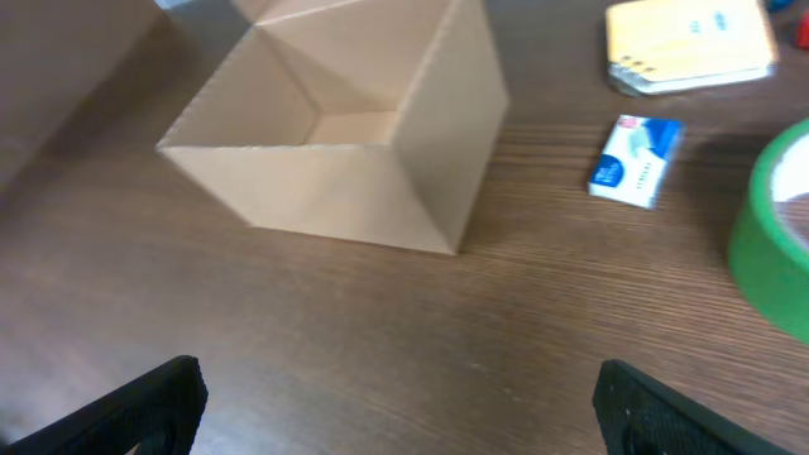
Prompt: State the lateral offset of the tape roll with respect to the gripper tips.
Options: 5.4in to the left | 5.4in to the right
Response: 5.4in to the right

Prompt: With 3in more along my pointing direction, would I still be short of the tape roll?
Options: Yes | No
Response: No

